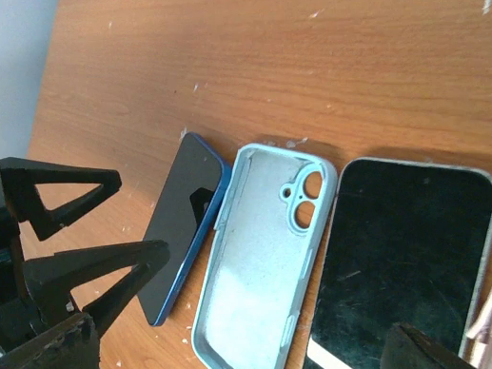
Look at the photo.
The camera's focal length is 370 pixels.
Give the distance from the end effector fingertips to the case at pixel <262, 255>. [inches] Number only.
5.5
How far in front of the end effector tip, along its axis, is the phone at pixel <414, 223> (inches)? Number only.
2.9
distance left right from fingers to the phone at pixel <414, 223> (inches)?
right by 3.0
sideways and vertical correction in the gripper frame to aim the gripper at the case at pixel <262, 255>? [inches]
right by 0.5, down by 2.5
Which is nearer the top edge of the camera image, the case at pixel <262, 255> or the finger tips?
the case at pixel <262, 255>
